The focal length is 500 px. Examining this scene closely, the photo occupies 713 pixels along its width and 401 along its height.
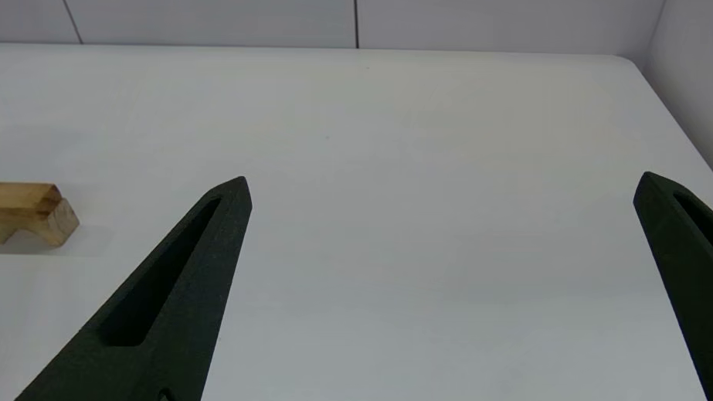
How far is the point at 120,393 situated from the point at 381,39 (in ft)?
2.106

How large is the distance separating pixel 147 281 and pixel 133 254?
1.155ft

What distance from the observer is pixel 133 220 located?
1.459ft

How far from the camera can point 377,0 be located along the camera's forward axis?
629mm

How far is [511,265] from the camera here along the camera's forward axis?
37.2 cm

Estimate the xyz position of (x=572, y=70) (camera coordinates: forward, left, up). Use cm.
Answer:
(61.9, -27.7, 16.6)

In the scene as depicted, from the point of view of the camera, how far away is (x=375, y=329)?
1.104ft

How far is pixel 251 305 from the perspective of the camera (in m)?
0.361

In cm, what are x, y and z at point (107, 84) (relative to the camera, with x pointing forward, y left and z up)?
(64.8, 30.8, 14.4)

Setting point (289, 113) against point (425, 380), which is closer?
point (425, 380)

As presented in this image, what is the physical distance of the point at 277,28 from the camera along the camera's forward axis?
0.669m

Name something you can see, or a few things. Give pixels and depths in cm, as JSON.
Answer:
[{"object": "arched building block", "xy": [18, 212], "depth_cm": 40.5}]

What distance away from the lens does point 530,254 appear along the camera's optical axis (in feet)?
1.244

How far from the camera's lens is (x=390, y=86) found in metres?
0.607

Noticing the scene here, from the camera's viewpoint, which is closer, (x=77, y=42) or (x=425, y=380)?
(x=425, y=380)

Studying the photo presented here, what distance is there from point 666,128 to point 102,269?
551mm

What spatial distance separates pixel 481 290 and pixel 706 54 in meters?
0.389
